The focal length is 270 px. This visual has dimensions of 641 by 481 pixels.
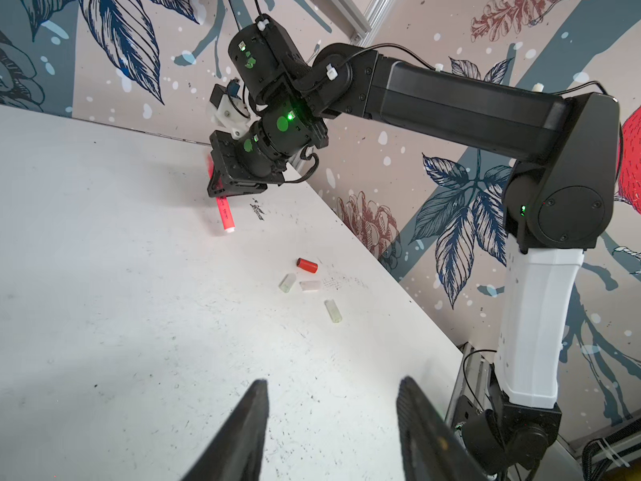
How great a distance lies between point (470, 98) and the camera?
0.805 ft

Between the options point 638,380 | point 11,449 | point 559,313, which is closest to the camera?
point 11,449

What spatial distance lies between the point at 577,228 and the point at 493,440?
0.947 ft

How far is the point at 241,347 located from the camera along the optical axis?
333 mm

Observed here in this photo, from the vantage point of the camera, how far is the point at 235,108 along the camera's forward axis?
385 mm

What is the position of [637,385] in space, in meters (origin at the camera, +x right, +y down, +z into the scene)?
(0.619, 0.264, 0.508)

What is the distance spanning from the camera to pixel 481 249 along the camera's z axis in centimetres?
63.3

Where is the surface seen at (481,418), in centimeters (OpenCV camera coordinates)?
(23.5, 24.2, 39.0)

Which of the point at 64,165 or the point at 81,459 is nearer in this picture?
the point at 81,459

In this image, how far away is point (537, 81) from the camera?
0.533 metres

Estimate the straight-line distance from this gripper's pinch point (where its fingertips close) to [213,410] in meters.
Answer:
0.231

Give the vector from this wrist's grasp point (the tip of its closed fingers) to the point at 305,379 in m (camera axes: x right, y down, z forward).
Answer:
(-0.021, 0.117, 0.256)

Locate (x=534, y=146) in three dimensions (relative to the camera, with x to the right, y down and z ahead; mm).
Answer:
(197, -81, 239)

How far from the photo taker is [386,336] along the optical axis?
51.0 cm

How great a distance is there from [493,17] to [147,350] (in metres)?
0.837

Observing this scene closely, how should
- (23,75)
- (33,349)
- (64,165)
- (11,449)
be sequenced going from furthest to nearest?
1. (23,75)
2. (64,165)
3. (33,349)
4. (11,449)

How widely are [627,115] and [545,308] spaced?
1.533ft

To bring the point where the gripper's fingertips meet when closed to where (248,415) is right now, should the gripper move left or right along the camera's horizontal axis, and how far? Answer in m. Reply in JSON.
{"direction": "left", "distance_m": 0.023}

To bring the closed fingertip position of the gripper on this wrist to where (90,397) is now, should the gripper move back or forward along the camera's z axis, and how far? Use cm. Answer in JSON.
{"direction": "forward", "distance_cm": 13.5}

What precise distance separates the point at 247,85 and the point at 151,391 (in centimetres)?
31.0

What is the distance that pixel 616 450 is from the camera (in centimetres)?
52.1

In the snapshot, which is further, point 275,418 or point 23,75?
point 23,75

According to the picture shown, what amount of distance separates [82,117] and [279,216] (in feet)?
1.255

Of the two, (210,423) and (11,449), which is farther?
(210,423)

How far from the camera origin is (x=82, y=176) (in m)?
0.383

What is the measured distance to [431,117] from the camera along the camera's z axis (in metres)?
0.260

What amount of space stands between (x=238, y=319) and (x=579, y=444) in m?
0.770
